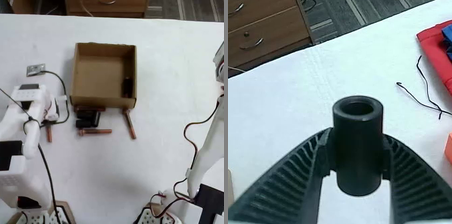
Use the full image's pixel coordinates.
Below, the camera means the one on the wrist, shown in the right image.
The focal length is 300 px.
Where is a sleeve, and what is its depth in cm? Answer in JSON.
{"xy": [358, 137], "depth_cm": 12.0}
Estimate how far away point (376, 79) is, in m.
0.40
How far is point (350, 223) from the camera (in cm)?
30.9
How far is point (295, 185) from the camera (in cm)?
9.8
